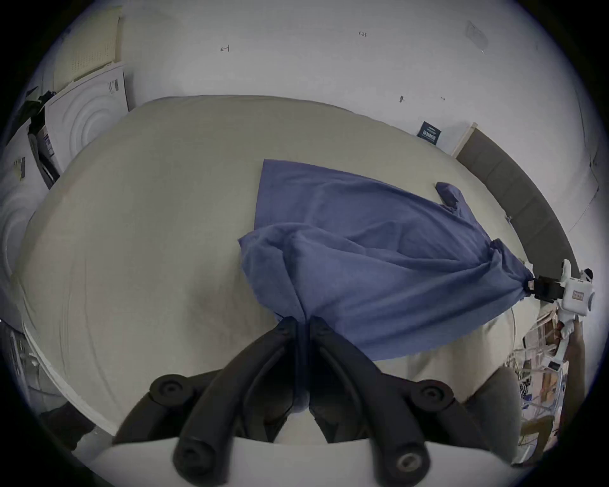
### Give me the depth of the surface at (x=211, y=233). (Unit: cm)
20.2

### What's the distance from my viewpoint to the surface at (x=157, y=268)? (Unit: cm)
16.2

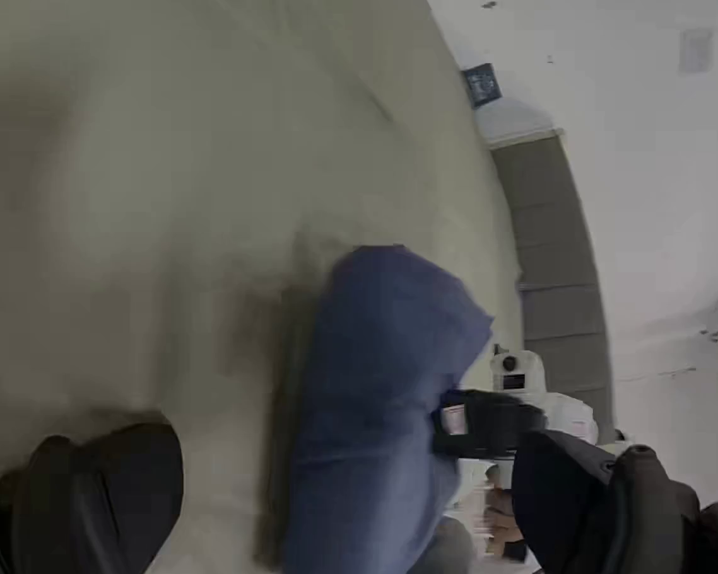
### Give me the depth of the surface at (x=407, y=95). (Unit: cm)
34.8

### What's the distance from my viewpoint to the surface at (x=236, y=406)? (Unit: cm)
11.4

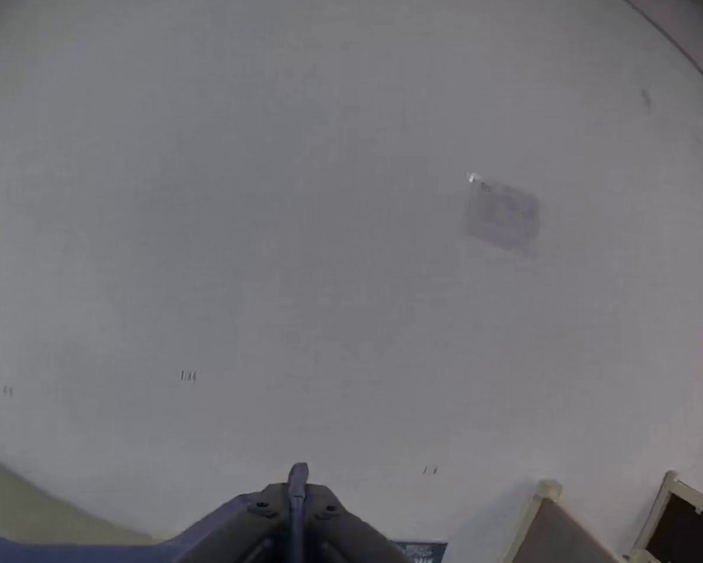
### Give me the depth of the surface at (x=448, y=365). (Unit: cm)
75.2

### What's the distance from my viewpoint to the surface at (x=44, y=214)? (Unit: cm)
62.4

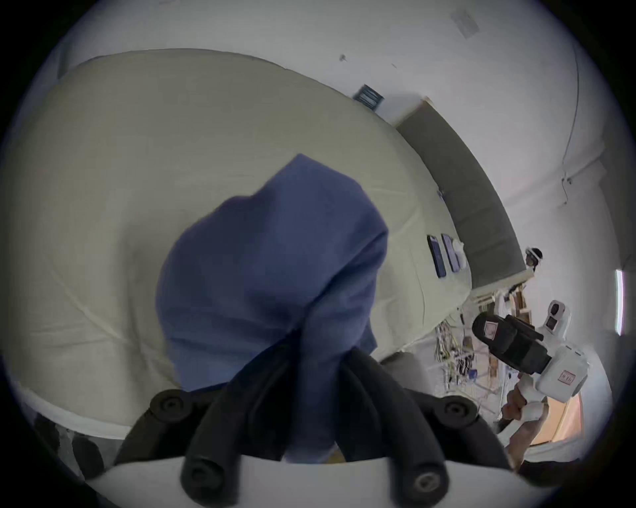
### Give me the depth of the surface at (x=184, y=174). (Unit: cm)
20.4

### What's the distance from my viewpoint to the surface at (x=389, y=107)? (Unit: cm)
93.7

